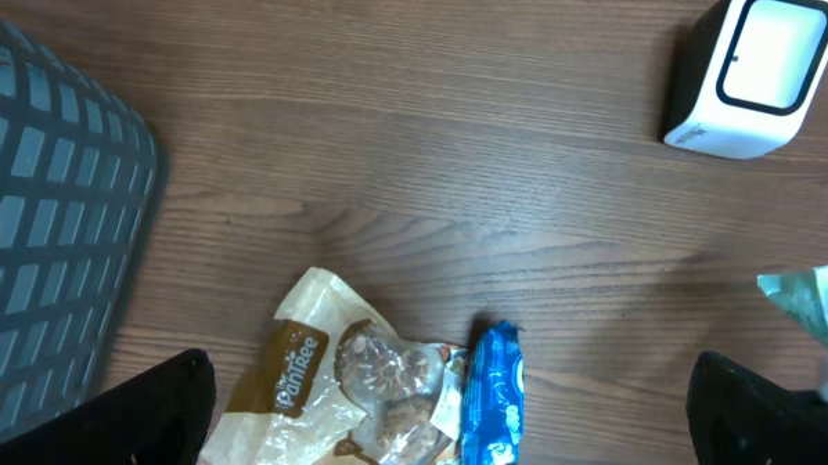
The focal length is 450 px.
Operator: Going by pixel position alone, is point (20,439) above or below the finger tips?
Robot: Below.
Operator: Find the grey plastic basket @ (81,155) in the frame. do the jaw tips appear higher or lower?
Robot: Lower.
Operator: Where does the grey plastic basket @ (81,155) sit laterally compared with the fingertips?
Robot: Left by 22cm.
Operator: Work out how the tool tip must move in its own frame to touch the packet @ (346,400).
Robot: Left by 8cm, then down by 21cm, then forward by 18cm.
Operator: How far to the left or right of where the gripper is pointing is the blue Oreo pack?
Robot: Right by 4cm.
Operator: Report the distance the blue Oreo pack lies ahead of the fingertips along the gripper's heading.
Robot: ~18cm.
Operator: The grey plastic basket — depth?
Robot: ~27cm.
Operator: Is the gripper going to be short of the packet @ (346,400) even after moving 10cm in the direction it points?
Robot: Yes.
